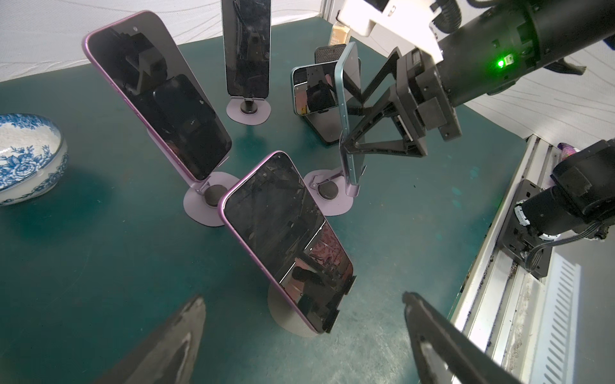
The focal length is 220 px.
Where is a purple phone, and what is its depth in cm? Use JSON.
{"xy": [286, 239], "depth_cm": 17.1}
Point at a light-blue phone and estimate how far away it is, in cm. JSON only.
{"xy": [346, 109], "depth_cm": 23.6}
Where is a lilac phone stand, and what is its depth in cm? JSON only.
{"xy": [330, 199], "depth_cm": 34.1}
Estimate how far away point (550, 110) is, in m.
0.512
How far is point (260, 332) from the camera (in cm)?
23.4
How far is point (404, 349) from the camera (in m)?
0.247
